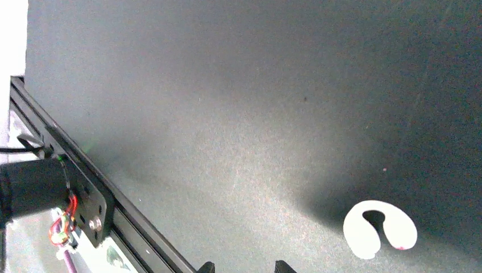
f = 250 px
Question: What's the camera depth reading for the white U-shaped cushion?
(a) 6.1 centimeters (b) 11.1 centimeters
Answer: b

